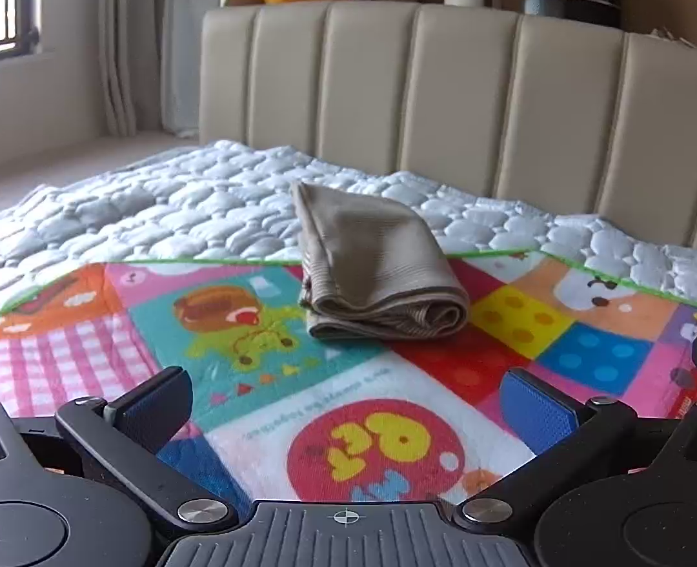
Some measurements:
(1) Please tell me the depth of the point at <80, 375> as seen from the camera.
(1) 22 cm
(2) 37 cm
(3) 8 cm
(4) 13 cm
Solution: 2
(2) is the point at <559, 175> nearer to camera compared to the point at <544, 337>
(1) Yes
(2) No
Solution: 2
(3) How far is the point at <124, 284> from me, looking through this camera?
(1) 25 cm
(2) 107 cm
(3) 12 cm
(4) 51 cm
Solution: 4
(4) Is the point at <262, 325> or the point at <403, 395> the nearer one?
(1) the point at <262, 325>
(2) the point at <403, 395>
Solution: 2
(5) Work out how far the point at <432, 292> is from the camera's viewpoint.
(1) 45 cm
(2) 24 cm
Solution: 1
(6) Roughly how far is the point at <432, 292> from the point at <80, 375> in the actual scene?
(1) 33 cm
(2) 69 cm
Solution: 1
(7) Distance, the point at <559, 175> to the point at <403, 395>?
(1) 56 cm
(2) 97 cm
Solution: 1
